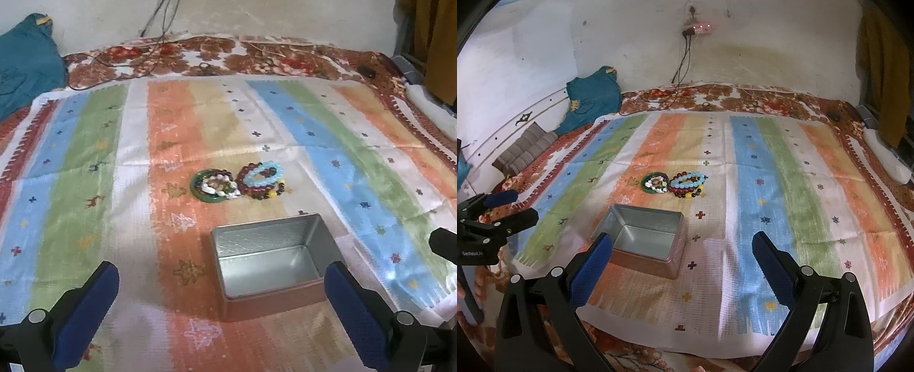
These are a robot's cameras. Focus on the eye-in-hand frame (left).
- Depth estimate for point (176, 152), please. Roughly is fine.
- 489mm
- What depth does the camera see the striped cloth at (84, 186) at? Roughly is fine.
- 398mm
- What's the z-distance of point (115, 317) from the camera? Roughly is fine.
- 243mm
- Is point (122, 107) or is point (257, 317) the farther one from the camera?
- point (122, 107)
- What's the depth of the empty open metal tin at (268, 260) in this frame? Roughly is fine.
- 329mm
